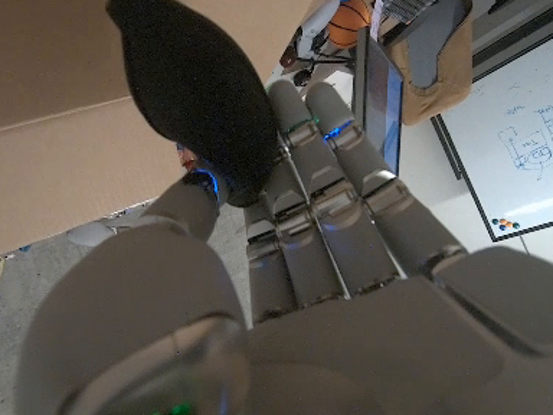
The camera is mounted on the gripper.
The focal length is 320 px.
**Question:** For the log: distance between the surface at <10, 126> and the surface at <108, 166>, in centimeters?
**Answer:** 8.7 cm.

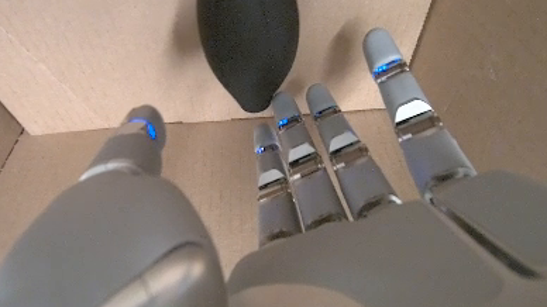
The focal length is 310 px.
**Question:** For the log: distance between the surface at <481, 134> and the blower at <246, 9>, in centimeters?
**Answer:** 13.5 cm.

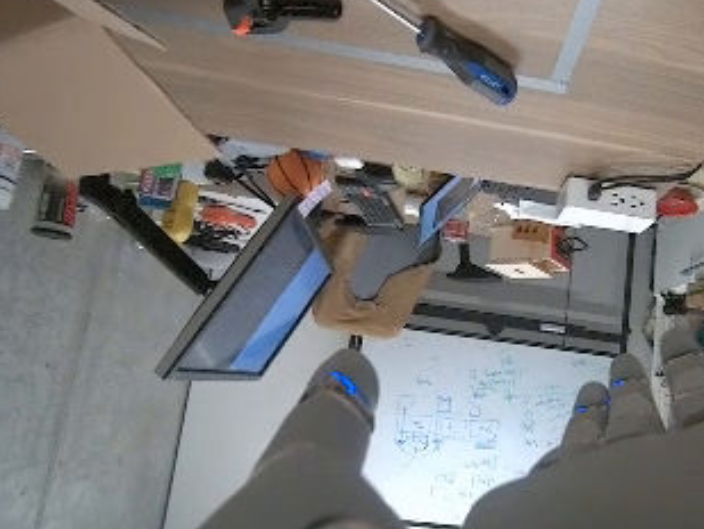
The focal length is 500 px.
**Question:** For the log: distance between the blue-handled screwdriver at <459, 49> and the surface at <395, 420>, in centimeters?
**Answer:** 191.0 cm.

